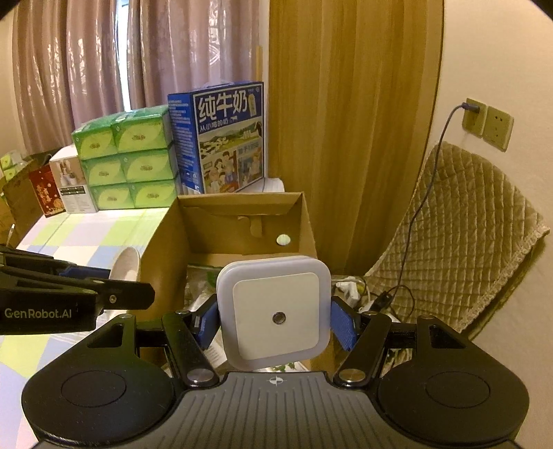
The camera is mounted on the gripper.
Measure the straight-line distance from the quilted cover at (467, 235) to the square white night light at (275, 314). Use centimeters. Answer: about 56.9 cm
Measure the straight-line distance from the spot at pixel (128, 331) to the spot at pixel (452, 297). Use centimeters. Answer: about 64.5 cm
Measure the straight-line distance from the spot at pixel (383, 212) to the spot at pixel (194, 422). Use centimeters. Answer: about 90.3 cm
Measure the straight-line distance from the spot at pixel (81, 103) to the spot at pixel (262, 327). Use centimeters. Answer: about 180.2 cm
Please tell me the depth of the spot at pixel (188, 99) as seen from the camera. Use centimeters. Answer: about 43.7 cm
